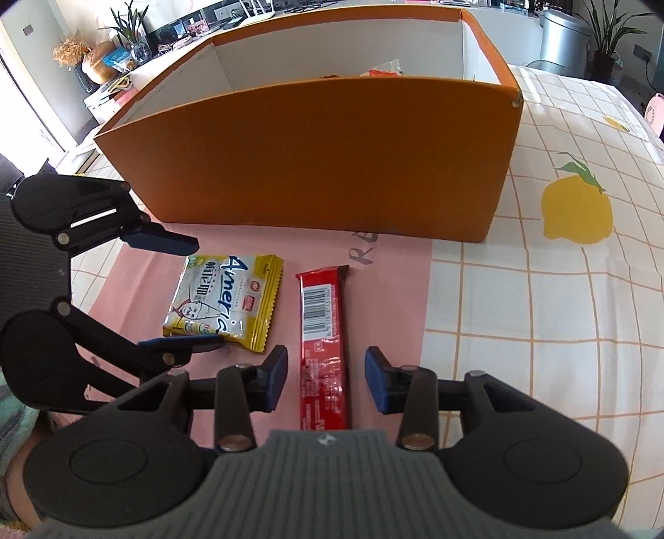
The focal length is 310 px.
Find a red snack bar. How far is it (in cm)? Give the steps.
Location: (323, 363)
Edge pixels: (301, 348), (344, 348)
Apparent span = 344 - 301 = 43 px
True span ≈ 2.1 cm
Distance from the camera = focal length * true span / apparent span = 310 * 2.1 / 43 = 15.1 cm
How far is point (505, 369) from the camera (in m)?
0.15
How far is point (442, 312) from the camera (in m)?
0.18
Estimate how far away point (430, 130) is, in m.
0.13
